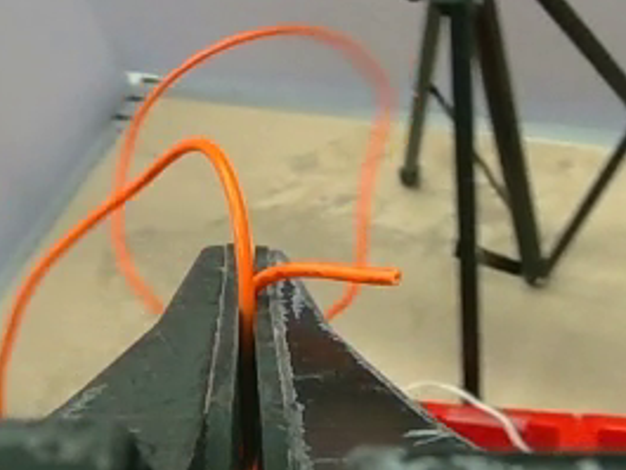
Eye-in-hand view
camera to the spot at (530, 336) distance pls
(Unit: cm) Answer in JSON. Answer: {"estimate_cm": 67.6}
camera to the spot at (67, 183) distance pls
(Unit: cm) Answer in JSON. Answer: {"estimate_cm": 96.4}
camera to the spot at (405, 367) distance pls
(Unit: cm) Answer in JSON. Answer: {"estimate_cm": 68.8}
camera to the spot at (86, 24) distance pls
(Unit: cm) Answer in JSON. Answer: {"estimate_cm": 97.3}
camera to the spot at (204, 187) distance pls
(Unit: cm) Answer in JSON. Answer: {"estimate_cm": 86.9}
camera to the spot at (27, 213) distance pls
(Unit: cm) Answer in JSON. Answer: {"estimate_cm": 94.6}
